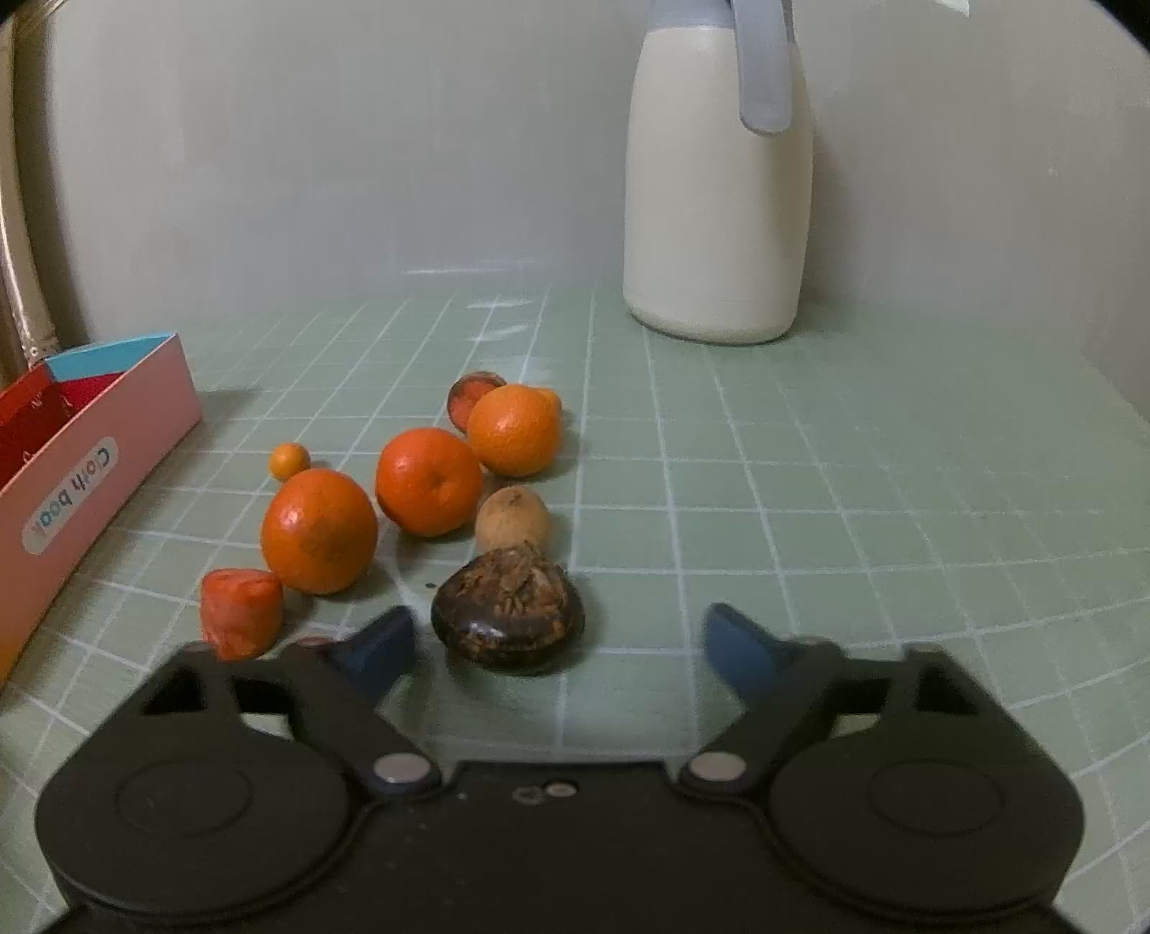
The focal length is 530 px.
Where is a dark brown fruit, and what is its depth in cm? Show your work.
Pixel: (507, 620)
Edge pixels: (454, 655), (563, 569)
Size in the image = √((563 - 454)² + (655 - 569)²) = 139 px
Physical size ≈ 4.0 cm
Depth = focal length × physical size / size in the image = 530 × 4.0 / 139 = 15.3 cm
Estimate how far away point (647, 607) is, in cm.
17.0
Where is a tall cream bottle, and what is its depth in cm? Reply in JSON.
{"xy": [716, 179], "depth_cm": 26.8}
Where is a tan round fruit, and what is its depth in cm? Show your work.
Pixel: (512, 519)
Edge pixels: (475, 519), (553, 520)
Size in the image = √((553 - 475)² + (520 - 519)²) = 78 px
Physical size ≈ 2.6 cm
Depth = focal length × physical size / size in the image = 530 × 2.6 / 78 = 17.7 cm
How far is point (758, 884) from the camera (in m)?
0.037
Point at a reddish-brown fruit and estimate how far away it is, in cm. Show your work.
Pixel: (471, 391)
Edge pixels: (450, 420), (490, 372)
Size in the image = √((490 - 450)² + (420 - 372)²) = 62 px
Physical size ≈ 2.9 cm
Depth = focal length × physical size / size in the image = 530 × 2.9 / 62 = 24.8 cm
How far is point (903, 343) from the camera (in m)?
0.355
